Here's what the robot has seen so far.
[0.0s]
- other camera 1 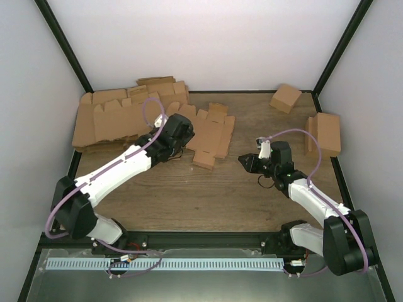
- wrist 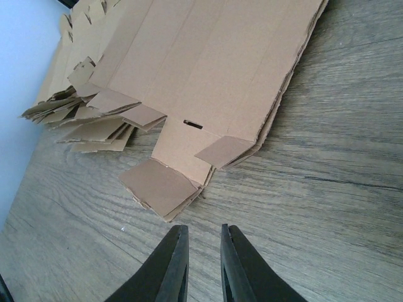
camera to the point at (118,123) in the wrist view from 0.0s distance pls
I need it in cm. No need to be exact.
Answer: 35 centimetres
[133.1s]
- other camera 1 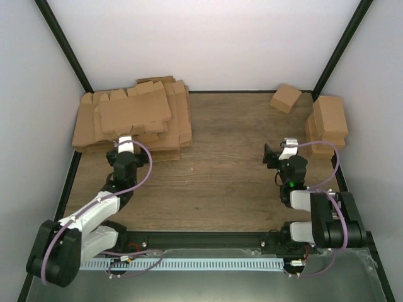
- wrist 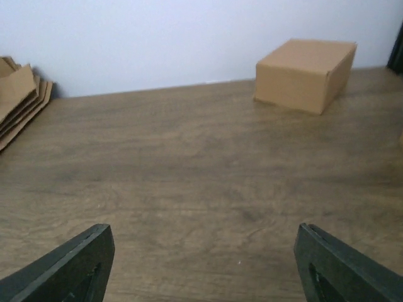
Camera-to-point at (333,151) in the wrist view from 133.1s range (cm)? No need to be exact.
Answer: 28 centimetres
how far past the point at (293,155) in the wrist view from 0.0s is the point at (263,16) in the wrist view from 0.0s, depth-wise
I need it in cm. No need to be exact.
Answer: 6 centimetres
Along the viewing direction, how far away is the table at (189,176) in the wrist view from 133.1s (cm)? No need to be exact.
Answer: 28 centimetres
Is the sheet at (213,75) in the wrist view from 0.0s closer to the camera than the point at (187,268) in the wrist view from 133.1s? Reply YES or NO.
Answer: NO
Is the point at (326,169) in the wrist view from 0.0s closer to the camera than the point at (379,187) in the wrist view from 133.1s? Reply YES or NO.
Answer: YES
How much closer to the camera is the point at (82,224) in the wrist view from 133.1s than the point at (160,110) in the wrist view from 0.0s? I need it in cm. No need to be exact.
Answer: 6 centimetres
